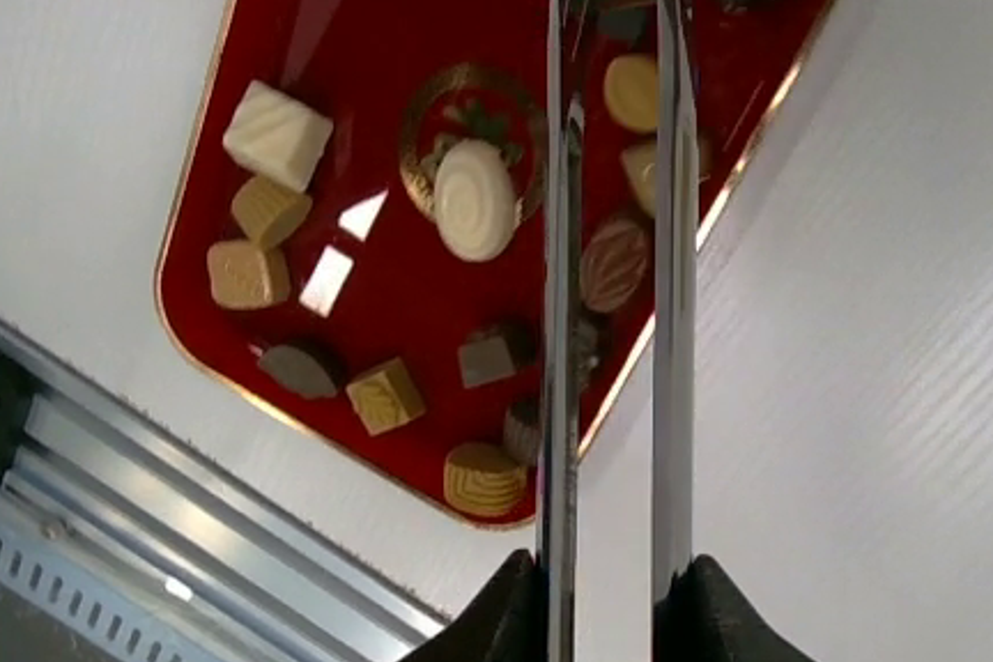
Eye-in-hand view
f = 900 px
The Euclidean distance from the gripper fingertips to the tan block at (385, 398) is 20.0 centimeters.
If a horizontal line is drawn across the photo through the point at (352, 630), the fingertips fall above it.
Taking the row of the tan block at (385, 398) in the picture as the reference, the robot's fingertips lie below it.
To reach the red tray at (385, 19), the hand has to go left.
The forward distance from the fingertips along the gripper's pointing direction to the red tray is 21.0 centimeters.
